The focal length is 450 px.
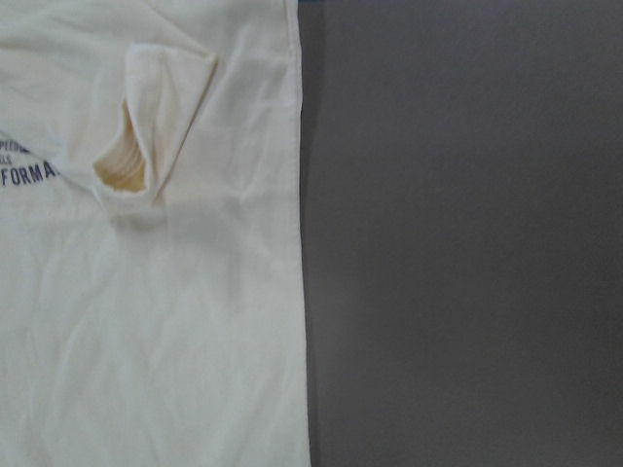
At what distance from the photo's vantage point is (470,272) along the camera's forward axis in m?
0.218

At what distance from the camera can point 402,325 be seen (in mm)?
227

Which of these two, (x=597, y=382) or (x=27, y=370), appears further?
(x=27, y=370)

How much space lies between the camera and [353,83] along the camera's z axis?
225mm

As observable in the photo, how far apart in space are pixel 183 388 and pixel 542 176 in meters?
0.216

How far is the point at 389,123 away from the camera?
22.3cm

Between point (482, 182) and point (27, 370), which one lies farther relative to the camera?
point (27, 370)

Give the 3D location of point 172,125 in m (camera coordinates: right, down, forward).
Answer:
(-0.076, -0.058, 0.245)

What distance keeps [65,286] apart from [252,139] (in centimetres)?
14.1

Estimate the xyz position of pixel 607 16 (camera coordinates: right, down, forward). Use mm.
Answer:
(132, -97, 200)

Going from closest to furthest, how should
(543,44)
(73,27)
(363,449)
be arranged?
(543,44) → (363,449) → (73,27)

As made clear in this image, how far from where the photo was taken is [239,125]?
0.237m

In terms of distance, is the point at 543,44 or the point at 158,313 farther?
the point at 158,313

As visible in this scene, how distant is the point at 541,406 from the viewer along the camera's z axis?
0.704 ft

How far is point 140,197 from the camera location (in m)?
0.238

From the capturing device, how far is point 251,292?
240 mm

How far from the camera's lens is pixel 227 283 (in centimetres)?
24.3

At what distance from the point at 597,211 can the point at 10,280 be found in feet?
1.054

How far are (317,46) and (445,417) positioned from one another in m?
0.198

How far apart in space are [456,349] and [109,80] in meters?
0.235

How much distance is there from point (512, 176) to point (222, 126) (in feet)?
0.484

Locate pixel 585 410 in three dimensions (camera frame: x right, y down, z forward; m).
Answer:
(0.128, 0.084, 0.211)

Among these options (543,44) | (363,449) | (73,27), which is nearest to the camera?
(543,44)
